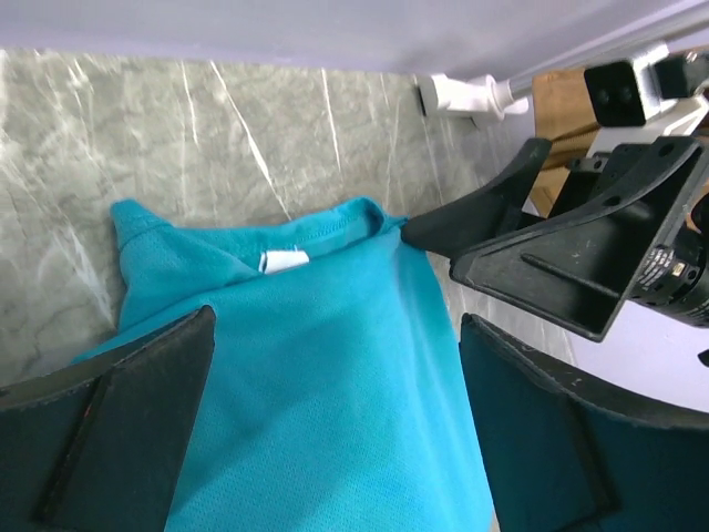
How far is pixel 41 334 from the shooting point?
125 mm

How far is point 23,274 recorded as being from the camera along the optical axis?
0.407ft

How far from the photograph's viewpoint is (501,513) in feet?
0.353

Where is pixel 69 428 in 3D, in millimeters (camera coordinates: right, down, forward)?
(-49, 28, 74)

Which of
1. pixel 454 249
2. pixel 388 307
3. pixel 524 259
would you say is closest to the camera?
pixel 524 259

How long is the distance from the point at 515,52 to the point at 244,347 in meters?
0.455

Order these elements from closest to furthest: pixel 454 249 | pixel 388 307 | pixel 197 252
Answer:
1. pixel 197 252
2. pixel 388 307
3. pixel 454 249

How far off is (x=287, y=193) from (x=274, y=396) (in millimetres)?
104

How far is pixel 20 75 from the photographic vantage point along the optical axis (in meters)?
0.133

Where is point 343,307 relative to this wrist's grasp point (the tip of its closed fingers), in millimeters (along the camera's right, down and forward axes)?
(2, 0, 54)

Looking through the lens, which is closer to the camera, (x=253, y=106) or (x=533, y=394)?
(x=533, y=394)

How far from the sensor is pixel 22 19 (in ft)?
0.427

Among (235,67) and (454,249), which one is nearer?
(235,67)

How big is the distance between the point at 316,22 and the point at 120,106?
10.9 cm

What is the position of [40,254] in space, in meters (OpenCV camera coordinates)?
(-0.094, -0.004, 0.128)

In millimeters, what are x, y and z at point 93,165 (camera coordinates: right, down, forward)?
(-88, -35, 146)

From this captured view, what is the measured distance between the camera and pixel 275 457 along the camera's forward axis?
0.522ft

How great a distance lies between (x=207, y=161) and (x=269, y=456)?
12.2 cm

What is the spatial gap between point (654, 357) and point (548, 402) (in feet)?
2.495

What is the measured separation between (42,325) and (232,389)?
2.46 inches

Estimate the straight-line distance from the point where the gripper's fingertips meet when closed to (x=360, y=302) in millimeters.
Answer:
65

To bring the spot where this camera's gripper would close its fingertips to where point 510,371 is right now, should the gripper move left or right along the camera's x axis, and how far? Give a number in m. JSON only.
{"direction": "right", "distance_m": 0.043}

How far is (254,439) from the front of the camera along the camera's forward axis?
15.6 cm

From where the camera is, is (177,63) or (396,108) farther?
(396,108)

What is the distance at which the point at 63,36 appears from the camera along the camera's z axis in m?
0.142

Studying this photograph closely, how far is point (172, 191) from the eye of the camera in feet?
0.553

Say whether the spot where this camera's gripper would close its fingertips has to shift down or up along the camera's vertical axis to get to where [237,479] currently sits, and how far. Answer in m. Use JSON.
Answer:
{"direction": "down", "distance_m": 0.055}
